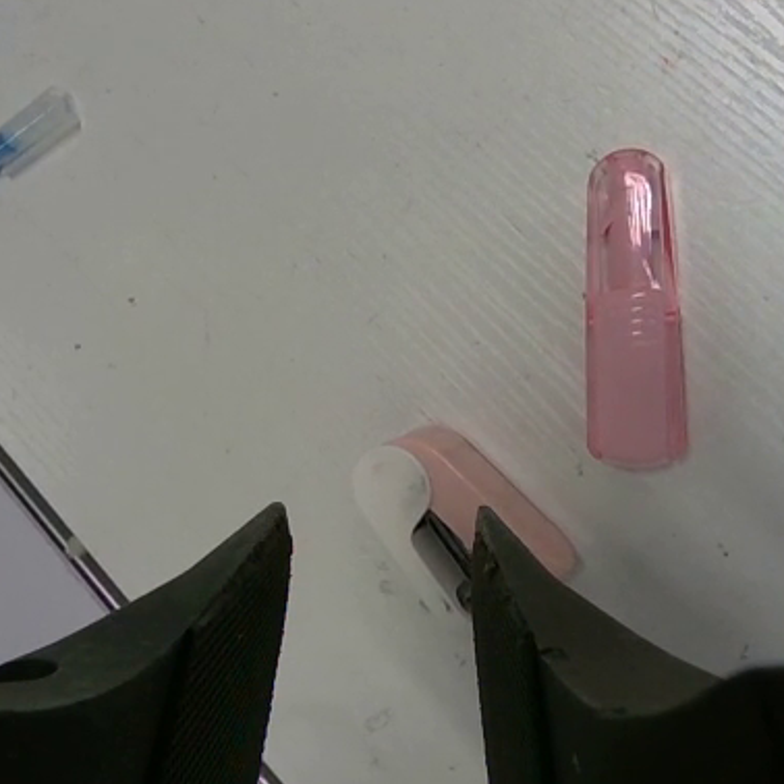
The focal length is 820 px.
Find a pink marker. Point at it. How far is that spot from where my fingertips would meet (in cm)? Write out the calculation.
Where the fingertips would meet: at (378, 524), depth ~ 14.9 cm
Pink marker: at (635, 349), depth ~ 21.8 cm
Ahead = object depth - fingertip depth = 21.8 - 14.9 = 6.9 cm
Right of the fingertips ~ 6.6 cm
Down from the fingertips ~ -3.9 cm
Total distance = sqrt(ahead**2 + right**2 + down**2) = sqrt(6.9**2 + 6.6**2 + (-3.9)**2) = 10.3 cm
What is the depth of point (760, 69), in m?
0.20
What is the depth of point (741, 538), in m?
0.23
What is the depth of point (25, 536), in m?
0.35
